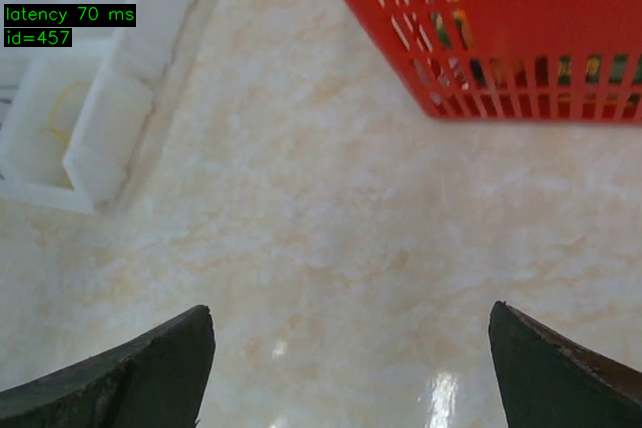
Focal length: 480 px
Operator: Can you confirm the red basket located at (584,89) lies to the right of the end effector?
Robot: yep
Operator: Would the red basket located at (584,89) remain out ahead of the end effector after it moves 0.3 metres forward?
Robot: nope
